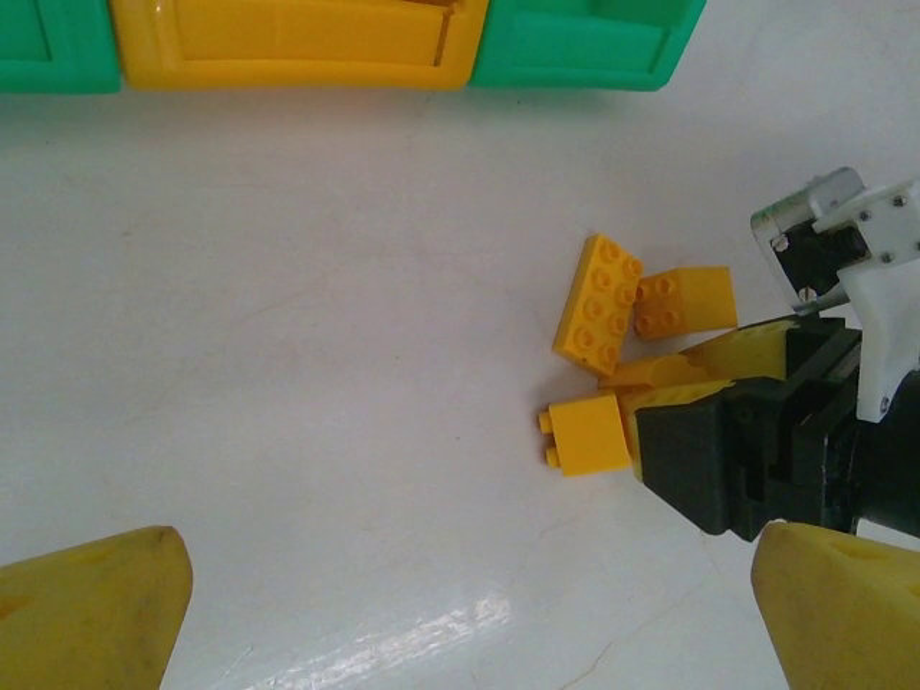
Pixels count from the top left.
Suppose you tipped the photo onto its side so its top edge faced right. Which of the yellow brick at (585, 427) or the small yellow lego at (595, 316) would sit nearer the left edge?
The yellow brick.
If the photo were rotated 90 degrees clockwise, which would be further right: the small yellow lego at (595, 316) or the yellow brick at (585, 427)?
The small yellow lego.
